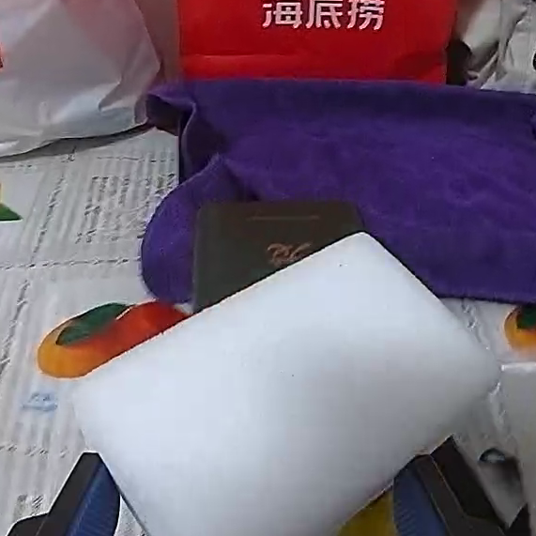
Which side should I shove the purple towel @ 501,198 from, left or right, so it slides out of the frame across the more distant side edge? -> right
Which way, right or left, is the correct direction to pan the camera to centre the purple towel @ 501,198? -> right
